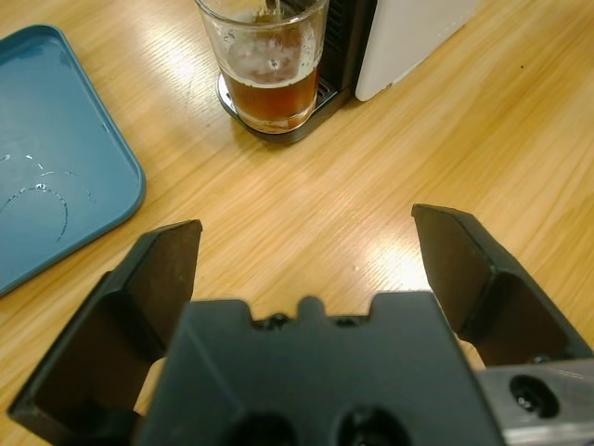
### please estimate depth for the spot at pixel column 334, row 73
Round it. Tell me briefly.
About 0.21 meters.

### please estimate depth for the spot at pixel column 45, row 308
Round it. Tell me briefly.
About 0.19 meters.

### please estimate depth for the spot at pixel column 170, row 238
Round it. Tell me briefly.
About 0.09 meters.

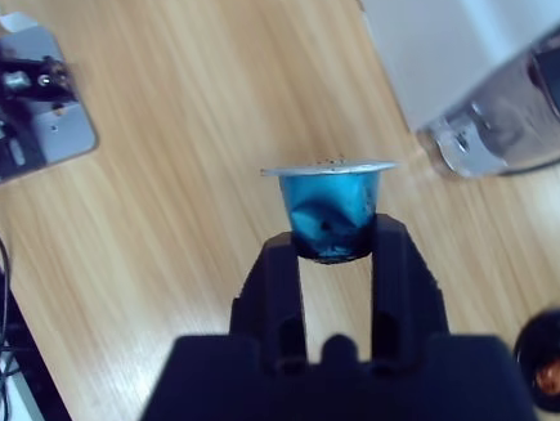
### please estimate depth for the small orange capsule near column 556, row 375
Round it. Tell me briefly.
About 0.32 meters.

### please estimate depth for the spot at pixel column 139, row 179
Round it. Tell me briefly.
About 0.36 meters.

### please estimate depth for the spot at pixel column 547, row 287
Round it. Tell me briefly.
About 0.37 meters.

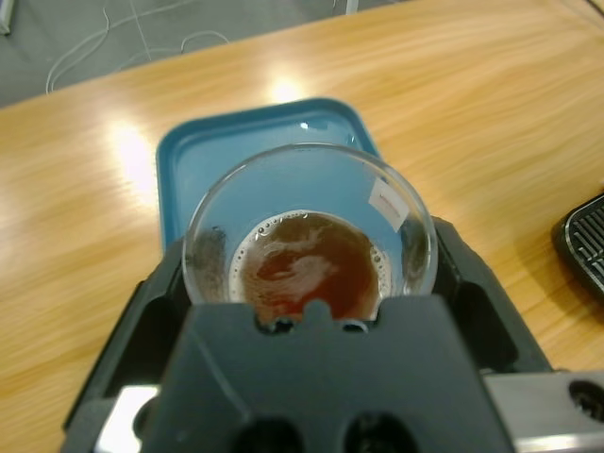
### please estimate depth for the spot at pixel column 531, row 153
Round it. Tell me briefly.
About 0.24 meters.

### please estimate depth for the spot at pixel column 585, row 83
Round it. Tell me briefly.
About 0.29 meters.

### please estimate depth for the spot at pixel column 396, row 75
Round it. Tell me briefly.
About 0.29 meters.

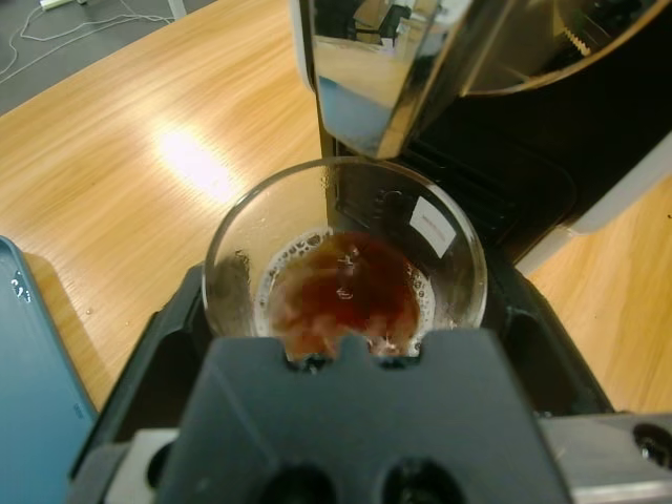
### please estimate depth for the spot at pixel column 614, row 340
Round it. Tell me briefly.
About 0.18 meters.

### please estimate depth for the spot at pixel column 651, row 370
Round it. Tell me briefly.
About 0.17 meters.

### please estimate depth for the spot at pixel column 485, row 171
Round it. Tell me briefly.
About 0.09 meters.

